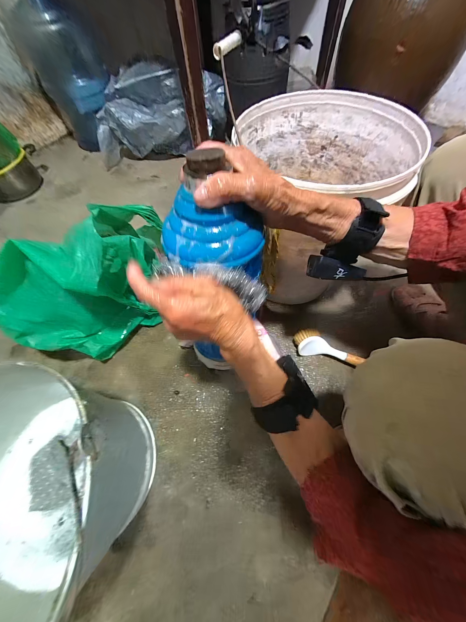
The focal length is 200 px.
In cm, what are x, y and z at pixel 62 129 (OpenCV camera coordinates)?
(-90.6, -96.0, 108.6)

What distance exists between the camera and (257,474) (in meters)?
0.39

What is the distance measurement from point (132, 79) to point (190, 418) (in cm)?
117.6

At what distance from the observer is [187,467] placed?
397mm

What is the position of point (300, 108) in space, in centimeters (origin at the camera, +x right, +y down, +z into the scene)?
(13.0, -38.8, 39.3)

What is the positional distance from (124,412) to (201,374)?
0.547 ft

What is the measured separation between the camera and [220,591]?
1.045 ft

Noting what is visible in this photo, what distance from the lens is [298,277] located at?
440 millimetres

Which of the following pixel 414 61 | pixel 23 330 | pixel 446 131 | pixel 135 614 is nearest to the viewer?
pixel 135 614

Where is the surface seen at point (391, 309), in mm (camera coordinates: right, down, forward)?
(380, -4, 492)

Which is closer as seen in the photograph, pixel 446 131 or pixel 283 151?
pixel 283 151

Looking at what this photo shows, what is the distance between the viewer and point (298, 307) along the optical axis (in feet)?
1.77

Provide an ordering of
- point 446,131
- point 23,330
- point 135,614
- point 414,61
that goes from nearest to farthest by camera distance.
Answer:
point 135,614, point 23,330, point 414,61, point 446,131

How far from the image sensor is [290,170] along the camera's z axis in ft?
1.59

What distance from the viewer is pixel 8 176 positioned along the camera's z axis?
79.8 cm

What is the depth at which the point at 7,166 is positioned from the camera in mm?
784

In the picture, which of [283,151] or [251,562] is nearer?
[251,562]

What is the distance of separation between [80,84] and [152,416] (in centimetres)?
134.4

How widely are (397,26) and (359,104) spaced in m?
0.47

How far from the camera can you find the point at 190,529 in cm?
35.6

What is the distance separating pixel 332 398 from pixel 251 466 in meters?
0.22

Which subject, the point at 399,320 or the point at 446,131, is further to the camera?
the point at 446,131

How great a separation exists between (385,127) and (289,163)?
18.1 cm
